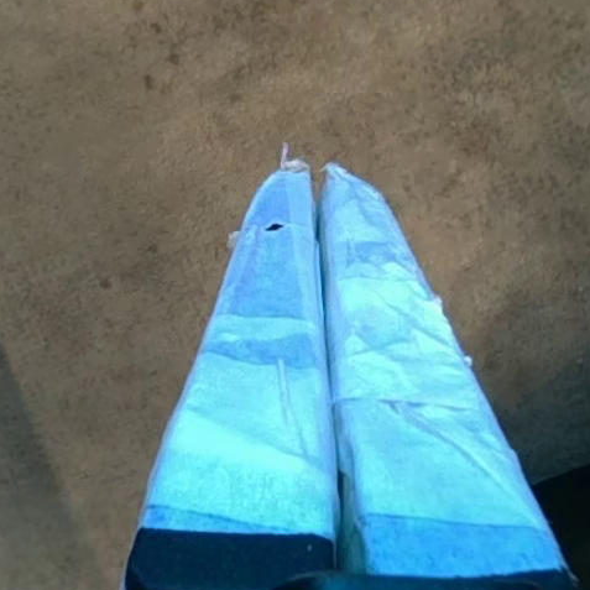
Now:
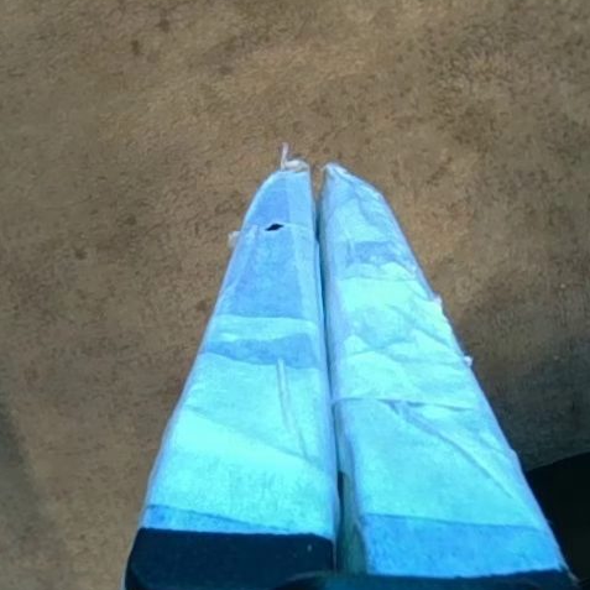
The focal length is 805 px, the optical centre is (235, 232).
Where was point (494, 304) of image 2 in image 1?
[513, 311]
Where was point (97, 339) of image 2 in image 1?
[125, 366]
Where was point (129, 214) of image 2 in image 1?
[150, 242]
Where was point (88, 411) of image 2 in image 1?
[120, 437]
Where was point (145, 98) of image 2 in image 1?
[159, 129]
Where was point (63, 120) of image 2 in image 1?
[82, 155]
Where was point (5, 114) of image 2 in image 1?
[27, 152]
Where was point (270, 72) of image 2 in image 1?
[278, 97]
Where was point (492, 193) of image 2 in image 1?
[503, 201]
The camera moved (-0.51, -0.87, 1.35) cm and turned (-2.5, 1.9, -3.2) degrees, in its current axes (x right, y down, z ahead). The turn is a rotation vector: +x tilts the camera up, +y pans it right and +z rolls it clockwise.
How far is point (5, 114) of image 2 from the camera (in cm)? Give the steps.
In image 1: (27, 152)
Lens distortion: small
Corrected for the turn = (27, 152) rotated by (2.5, -1.9, 3.2) degrees = (3, 103)
Parallax in y = 103 - 114 = -11 px
Pixels from centre = 103 - 232 = -129 px
Depth = (focal length * move down - pixels from centre * move ahead) / parallax = (805 * (-0.87) - (-129) * 1.35) / (-11) = (-700.35 - (-174.15)) / (-11) = -526.2 / (-11) = 47.8 cm
